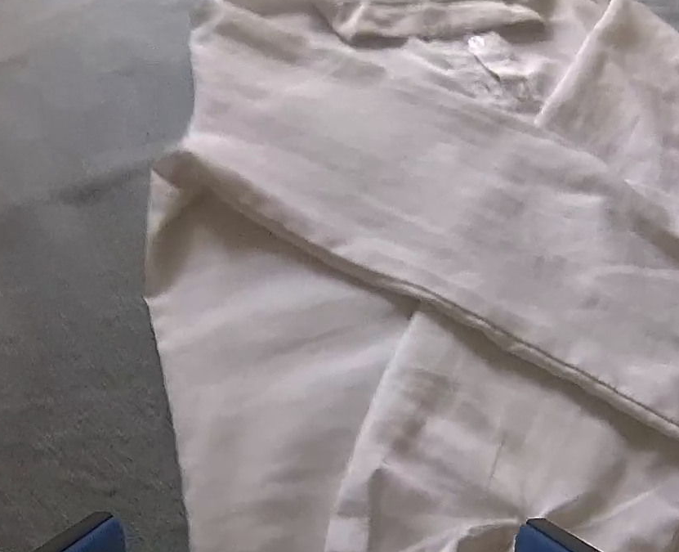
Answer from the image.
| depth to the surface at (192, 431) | 207 millimetres. |
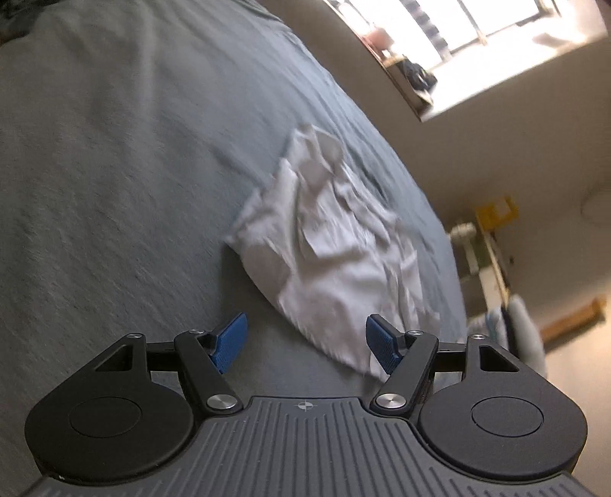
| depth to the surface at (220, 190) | 257 millimetres. |
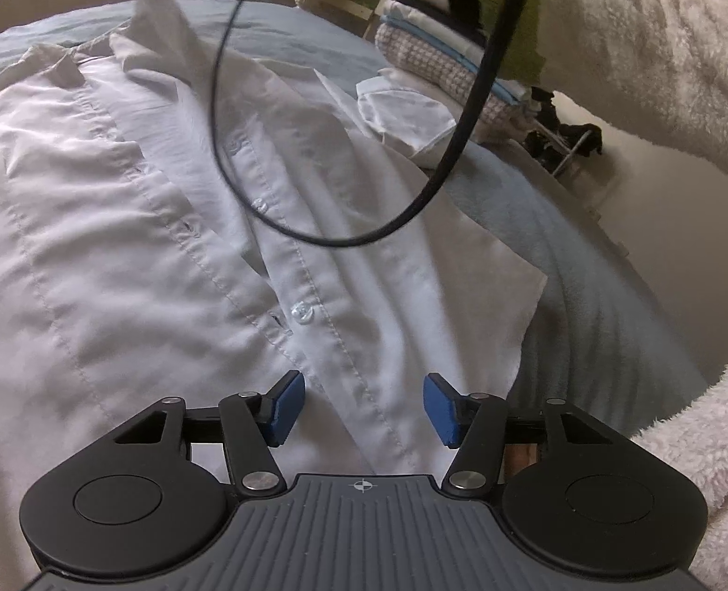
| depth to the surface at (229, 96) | 234 millimetres. |
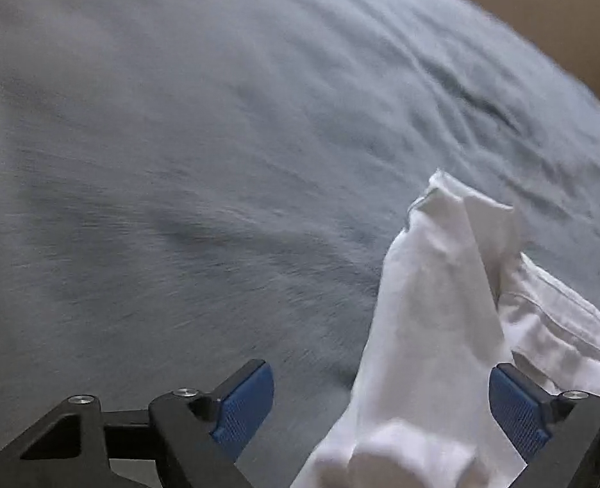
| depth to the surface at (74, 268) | 198 millimetres. |
